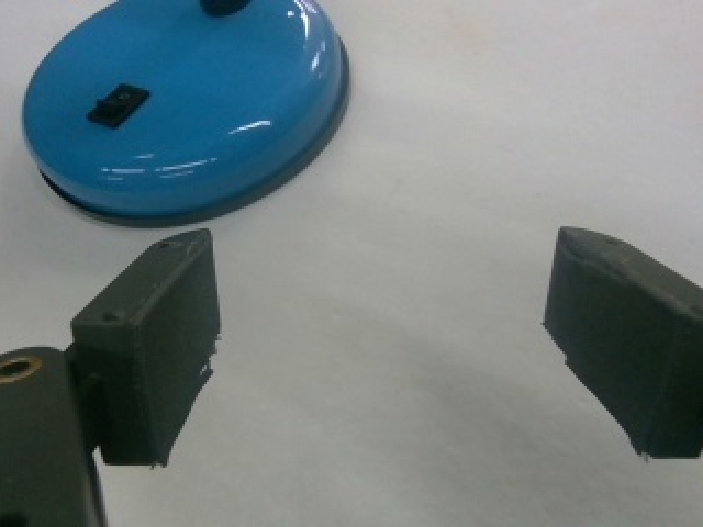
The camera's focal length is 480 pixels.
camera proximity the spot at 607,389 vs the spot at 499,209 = the spot at 607,389
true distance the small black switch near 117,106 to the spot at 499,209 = 14.9 centimetres
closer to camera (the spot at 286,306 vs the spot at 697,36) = the spot at 286,306
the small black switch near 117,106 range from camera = 18.2 centimetres
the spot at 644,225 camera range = 16.0 centimetres
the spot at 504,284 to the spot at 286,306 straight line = 7.1 centimetres
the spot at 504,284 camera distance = 15.4 centimetres
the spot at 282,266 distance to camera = 16.6 centimetres
